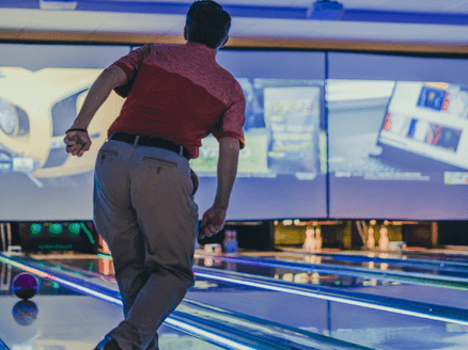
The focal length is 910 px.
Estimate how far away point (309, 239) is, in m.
11.164
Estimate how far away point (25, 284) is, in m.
5.293
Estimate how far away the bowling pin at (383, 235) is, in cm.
1156.2
